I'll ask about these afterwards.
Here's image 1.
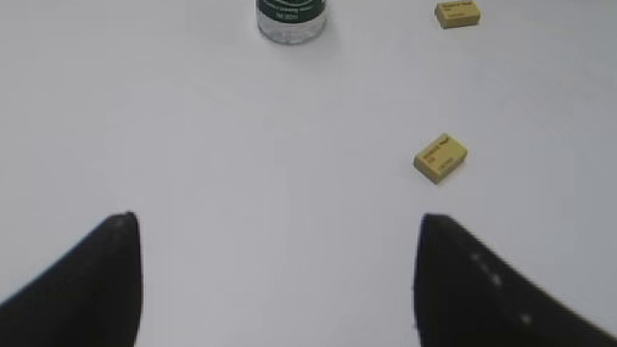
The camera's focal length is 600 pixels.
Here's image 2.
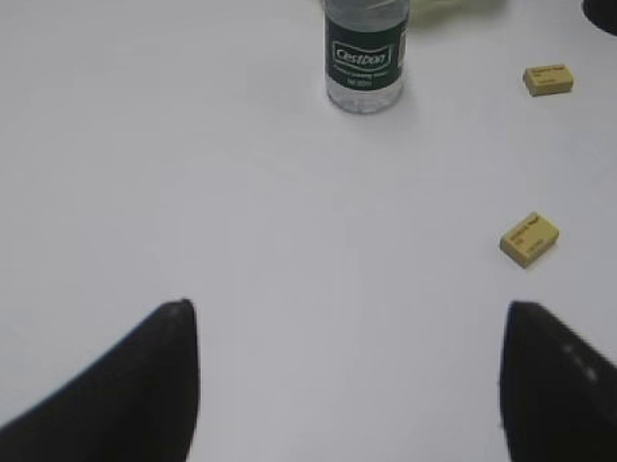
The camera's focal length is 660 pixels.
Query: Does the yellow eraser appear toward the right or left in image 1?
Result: right
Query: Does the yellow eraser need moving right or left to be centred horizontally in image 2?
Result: left
